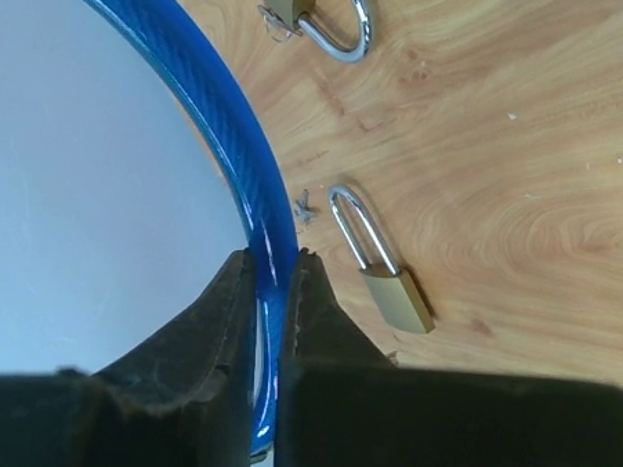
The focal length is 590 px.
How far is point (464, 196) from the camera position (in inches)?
12.12

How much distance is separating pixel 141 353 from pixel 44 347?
66.0 cm

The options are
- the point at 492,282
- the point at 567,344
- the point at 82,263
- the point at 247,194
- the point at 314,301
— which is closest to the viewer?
the point at 314,301

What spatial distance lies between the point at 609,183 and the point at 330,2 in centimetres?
16.5

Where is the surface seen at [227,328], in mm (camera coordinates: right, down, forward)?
(-14, 15, 95)

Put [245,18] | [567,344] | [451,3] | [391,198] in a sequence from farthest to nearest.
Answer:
[245,18] > [391,198] > [567,344] > [451,3]

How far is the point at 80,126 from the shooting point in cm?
68.3

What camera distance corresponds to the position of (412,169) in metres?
0.333

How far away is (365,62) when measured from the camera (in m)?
0.312

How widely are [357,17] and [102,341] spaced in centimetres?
53.9

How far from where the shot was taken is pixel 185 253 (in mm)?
733

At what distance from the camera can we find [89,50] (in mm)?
685

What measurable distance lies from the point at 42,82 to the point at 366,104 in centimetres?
49.1

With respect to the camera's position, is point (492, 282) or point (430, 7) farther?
point (492, 282)

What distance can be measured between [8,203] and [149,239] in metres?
0.163

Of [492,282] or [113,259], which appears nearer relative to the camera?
[492,282]

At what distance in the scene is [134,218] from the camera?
70.8 centimetres

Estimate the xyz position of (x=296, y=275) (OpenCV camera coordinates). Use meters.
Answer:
(-0.003, 0.008, 0.122)

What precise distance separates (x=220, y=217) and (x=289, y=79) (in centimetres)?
37.7

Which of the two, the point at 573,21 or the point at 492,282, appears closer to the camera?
the point at 573,21

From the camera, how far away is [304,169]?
0.454m

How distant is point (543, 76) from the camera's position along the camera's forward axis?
0.224m

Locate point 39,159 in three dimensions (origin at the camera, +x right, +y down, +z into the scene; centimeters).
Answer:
(-31.4, -8.5, 66.7)
